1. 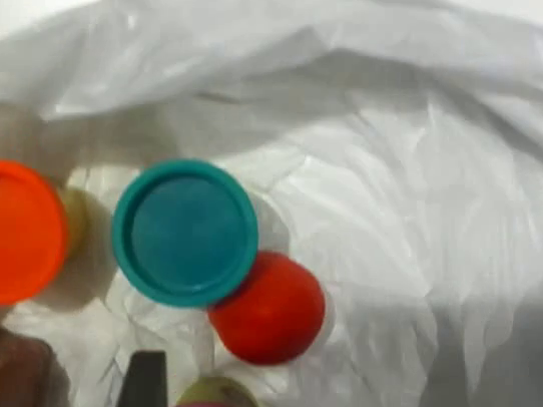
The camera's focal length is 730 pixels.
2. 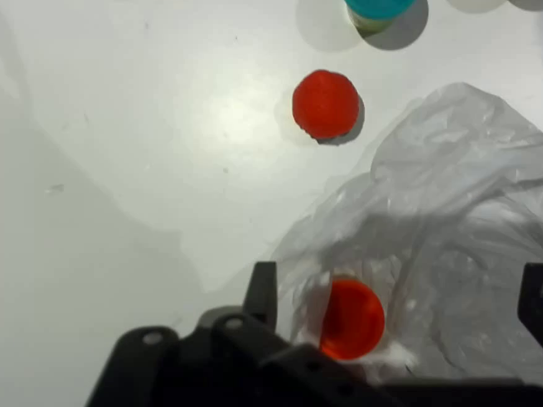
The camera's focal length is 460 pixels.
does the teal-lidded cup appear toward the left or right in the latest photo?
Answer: right
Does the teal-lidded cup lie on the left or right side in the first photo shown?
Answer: left
